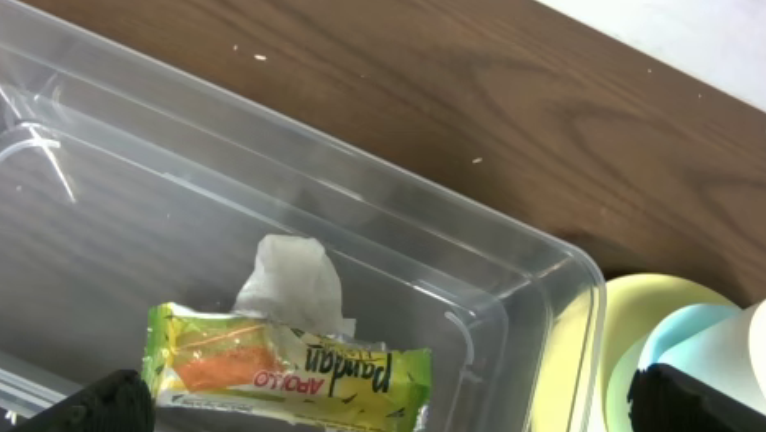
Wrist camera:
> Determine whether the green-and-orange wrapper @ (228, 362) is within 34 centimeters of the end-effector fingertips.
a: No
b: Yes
b
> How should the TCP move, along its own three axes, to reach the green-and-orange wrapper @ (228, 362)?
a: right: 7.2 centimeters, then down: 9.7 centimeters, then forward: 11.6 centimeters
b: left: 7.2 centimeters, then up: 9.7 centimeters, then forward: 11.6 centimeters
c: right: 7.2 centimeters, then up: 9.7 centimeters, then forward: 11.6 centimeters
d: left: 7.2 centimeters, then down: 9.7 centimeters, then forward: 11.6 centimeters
d
